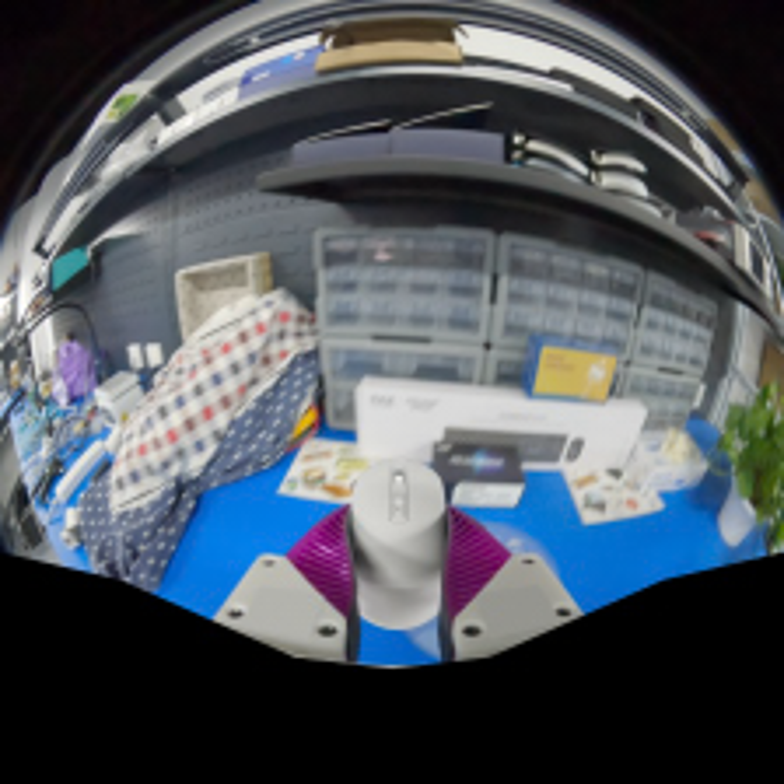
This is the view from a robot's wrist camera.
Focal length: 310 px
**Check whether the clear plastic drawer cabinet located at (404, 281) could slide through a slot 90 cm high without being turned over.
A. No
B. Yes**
B

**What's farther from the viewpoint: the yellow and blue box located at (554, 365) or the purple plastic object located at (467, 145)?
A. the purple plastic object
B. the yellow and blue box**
B

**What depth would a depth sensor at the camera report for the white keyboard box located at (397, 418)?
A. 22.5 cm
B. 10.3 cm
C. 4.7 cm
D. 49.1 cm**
D

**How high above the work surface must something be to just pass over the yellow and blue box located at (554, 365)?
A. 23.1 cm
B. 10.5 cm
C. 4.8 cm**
A

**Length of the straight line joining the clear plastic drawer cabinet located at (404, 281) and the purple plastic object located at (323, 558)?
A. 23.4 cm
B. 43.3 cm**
B

